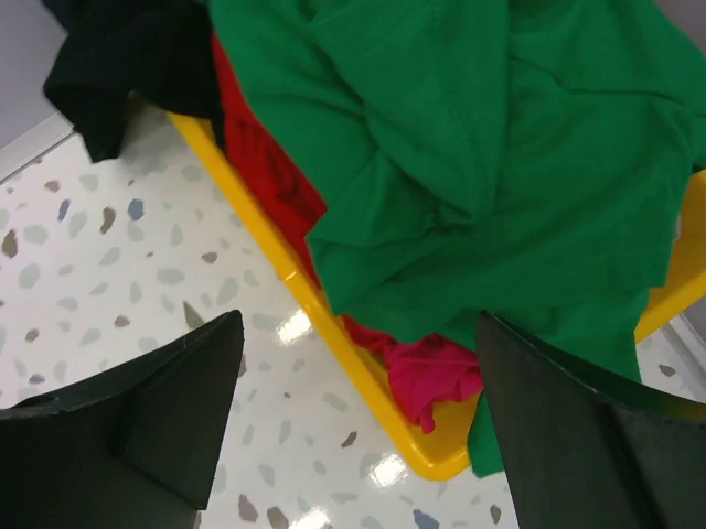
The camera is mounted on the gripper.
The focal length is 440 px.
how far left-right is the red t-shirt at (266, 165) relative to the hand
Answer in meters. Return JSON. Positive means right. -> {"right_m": -0.052}
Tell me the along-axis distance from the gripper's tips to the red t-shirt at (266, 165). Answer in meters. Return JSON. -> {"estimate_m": 0.116}
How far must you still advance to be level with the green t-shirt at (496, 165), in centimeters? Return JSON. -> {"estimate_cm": 6.3}
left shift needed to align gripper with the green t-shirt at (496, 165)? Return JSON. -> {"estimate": false}
